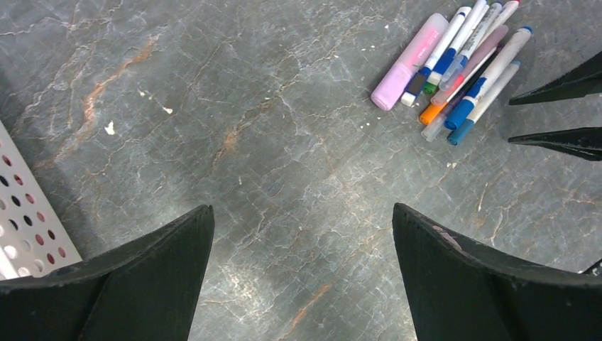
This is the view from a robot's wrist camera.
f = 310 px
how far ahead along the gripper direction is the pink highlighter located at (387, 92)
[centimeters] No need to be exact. 16 centimeters.
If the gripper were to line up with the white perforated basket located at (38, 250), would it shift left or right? Left.
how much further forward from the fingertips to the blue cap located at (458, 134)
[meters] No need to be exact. 0.15 meters.
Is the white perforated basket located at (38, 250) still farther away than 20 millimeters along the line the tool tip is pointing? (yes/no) No.
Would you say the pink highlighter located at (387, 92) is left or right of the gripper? Right.
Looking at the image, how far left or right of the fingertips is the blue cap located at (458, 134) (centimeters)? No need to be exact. Right: 16 centimeters.
